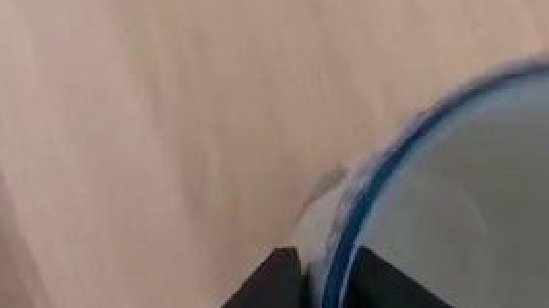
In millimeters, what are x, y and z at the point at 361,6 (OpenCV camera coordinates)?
(27, -46, 200)

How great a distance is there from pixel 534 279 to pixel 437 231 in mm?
25

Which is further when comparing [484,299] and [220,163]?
[220,163]

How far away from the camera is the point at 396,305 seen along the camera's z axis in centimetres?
8.1

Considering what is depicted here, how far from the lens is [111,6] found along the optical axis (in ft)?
0.627

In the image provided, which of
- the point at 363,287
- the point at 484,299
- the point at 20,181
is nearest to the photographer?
the point at 363,287

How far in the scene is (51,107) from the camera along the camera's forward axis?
187mm

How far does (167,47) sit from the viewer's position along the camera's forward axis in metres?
0.192

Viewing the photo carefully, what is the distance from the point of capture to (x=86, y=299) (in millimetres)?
185

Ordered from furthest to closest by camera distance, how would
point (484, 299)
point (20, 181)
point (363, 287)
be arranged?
point (20, 181) → point (484, 299) → point (363, 287)

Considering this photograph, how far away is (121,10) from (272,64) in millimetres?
49

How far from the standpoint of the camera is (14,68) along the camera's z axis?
187mm

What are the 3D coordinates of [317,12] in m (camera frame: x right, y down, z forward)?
(0.013, -0.044, 0.198)

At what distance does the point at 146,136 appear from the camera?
0.623 feet

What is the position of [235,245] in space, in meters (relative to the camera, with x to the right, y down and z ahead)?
(-0.012, 0.028, 0.191)

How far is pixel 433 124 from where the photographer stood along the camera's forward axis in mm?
102

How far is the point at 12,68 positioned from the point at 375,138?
0.112 metres

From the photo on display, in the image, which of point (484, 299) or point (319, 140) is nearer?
point (484, 299)

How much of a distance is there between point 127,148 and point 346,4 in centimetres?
8.1

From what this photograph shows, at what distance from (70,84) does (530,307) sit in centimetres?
14.0

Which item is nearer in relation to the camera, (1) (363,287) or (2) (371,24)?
(1) (363,287)

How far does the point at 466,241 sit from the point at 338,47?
0.074 m

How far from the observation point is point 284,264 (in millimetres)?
96
